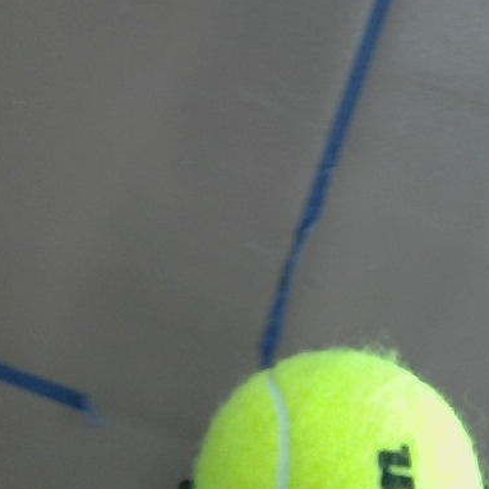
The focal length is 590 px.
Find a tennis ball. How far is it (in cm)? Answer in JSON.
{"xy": [332, 423], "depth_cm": 13.0}
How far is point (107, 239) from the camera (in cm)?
35.2
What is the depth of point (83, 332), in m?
0.34
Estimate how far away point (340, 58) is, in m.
0.36
